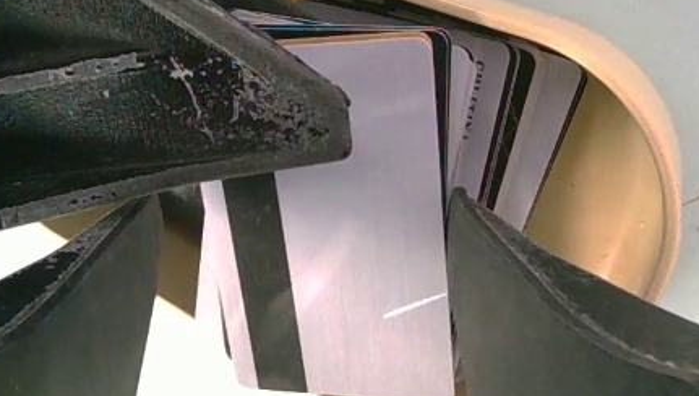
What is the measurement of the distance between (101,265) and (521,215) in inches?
3.56

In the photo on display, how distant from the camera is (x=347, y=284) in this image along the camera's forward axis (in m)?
0.160

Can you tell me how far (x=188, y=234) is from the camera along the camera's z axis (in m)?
0.215

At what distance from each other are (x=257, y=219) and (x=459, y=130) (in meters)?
0.048

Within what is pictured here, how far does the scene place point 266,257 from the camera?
0.160 metres

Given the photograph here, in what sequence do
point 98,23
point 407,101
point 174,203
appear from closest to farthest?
point 98,23 → point 407,101 → point 174,203

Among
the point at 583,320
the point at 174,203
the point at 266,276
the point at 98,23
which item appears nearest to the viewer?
the point at 583,320

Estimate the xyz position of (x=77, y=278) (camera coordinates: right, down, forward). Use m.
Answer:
(-0.038, 0.011, 0.096)

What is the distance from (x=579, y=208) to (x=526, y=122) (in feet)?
0.136

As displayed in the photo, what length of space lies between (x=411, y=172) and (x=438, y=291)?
2.8 centimetres

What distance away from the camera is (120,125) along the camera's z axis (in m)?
0.117

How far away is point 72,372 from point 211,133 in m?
0.044

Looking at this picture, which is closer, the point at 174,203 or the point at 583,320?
the point at 583,320

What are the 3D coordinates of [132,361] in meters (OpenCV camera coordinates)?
(-0.038, 0.029, 0.124)

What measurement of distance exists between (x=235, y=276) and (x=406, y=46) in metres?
0.066

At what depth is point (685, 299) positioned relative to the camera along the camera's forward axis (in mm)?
174

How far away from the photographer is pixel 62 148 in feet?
0.389

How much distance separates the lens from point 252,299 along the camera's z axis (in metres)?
0.165

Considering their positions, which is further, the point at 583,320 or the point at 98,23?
the point at 98,23

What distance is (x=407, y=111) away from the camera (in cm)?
14.1

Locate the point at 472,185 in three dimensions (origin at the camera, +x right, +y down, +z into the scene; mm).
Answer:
(26, -3, 152)

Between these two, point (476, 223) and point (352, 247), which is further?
point (352, 247)

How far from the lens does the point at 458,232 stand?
0.460 ft
